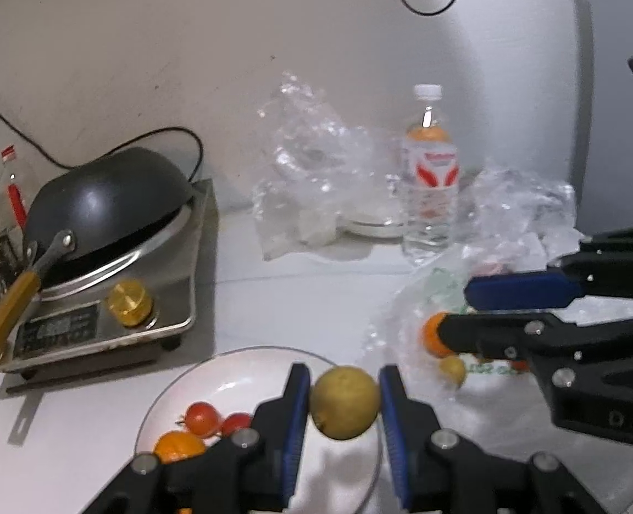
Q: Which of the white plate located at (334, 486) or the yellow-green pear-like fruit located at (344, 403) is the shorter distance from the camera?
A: The yellow-green pear-like fruit.
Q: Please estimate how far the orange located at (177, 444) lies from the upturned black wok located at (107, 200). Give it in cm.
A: My estimate is 32.0 centimetres.
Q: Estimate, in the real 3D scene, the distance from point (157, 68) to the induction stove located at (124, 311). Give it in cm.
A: Best guess: 50.9 centimetres.
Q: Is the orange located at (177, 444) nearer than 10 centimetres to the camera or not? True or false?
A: False
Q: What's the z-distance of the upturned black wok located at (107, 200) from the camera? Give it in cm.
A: It's 36.5 centimetres away.
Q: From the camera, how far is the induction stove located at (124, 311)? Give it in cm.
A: The depth is 24.9 centimetres.
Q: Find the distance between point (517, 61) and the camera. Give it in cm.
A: 62.2 centimetres, roughly.
